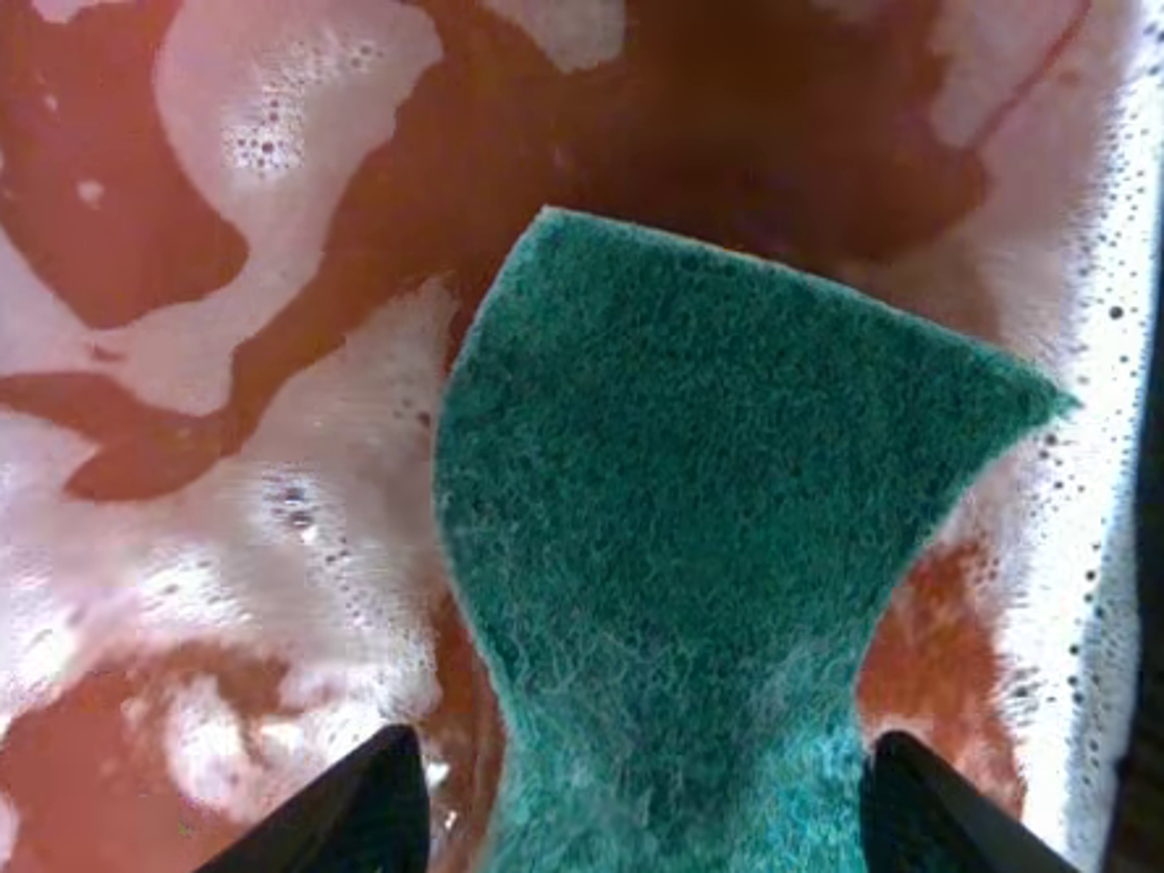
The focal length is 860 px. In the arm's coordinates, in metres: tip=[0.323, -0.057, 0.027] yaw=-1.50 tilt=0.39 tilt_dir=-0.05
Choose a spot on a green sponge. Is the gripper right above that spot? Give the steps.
Green sponge: at (693, 525)
Spot straight below the gripper: (638, 771)
Error right in the picture ≈ 0.006 m
Error up in the picture ≈ 0.028 m
Picture right, in the arm's axes = (cos(yaw), sin(yaw)) = (cos(-1.50), sin(-1.50)) = (0.071, -0.997)
Picture up, in the arm's axes = (-sin(yaw), cos(yaw)) = (0.997, 0.071)
Move = error right * picture right + error up * picture up = 0.006 * (0.071, -0.997) + 0.028 * (0.997, 0.071) = (0.028, -0.004) m
New position = tip + move = (0.323, -0.057) + (0.028, -0.004) = (0.351, -0.061) m
Distance to move = sqrt(0.028^2 + (-0.004)^2) = 0.028 m
Lined up (within 0.02 m)? 0.028 >= 0.02, so no
